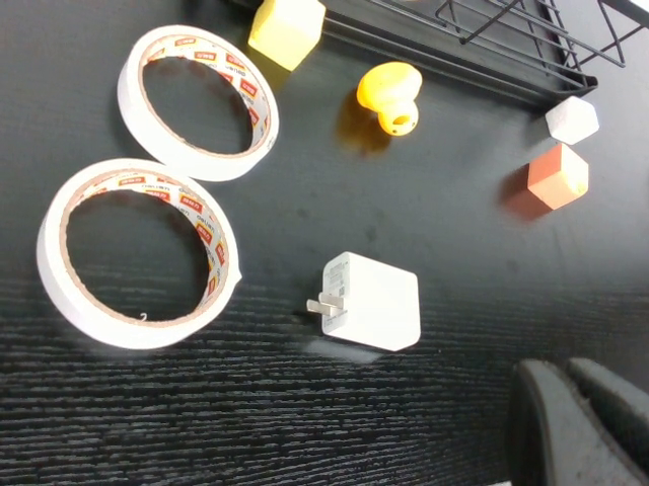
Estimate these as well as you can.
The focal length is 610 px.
Depth of the white charger plug from the viewer? Roughly is fine. Answer 'missing' if you can't see it.
Answer:
The camera is 35 centimeters from the white charger plug.
